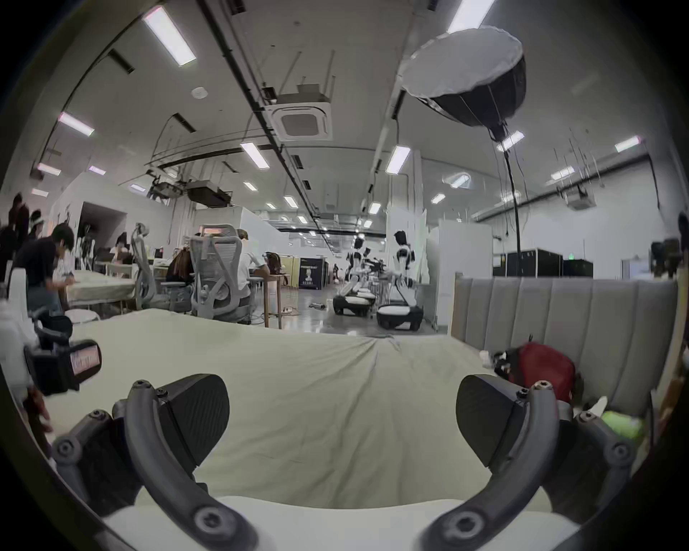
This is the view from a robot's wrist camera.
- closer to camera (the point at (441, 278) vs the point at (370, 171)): The point at (441, 278)
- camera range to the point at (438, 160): 19.4 ft
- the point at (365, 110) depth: 12.9 ft
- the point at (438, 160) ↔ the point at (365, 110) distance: 11.1 ft
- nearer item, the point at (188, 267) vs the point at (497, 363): The point at (497, 363)
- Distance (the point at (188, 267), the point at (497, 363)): 7.3 ft
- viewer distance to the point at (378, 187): 22.4 ft
